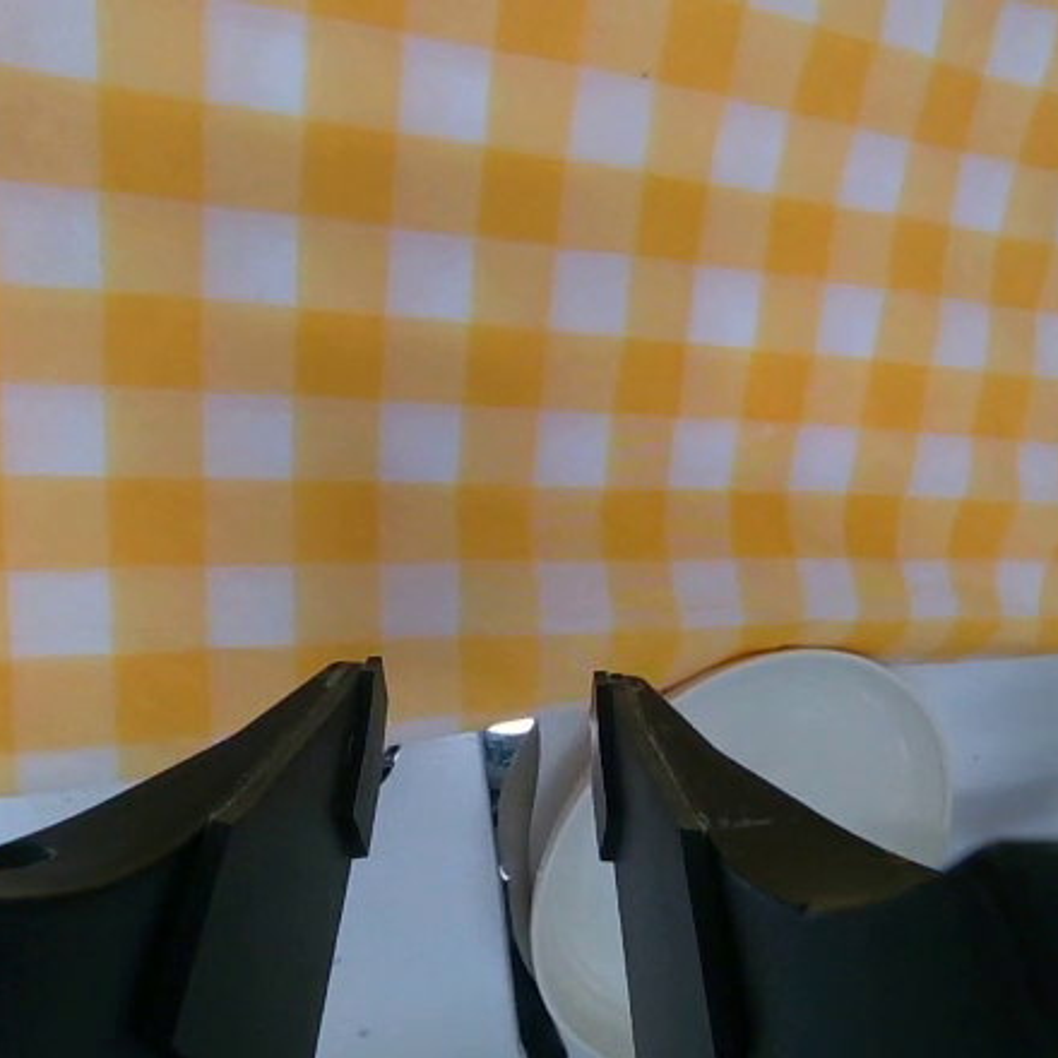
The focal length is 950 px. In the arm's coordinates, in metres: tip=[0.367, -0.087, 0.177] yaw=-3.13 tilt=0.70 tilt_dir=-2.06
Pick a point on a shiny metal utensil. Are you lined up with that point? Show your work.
Shiny metal utensil: at (510, 756)
Where the gripper would land, going straight down: (313, 507)
Error right in the image ≈ 0.069 m
Error up in the image ≈ -0.101 m
Image right, in the arm's axes = (cos(yaw), sin(yaw)) = (cos(-3.13), sin(-3.13)) = (-1.000, -0.012)
Image up, in the arm's axes = (-sin(yaw), cos(yaw)) = (0.012, -1.000)
Move = error right × image right + error up × image up = 0.069 × (-1.000, -0.012) + (-0.101) × (0.012, -1.000) = (-0.070, 0.100) m
New position = tip + move = (0.367, -0.087) + (-0.070, 0.100) = (0.297, 0.013) m
Distance to move = √((-0.070)² + 0.100²) = 0.122 m
Lined up (within 0.02 m)? 0.122 ≥ 0.02, so no
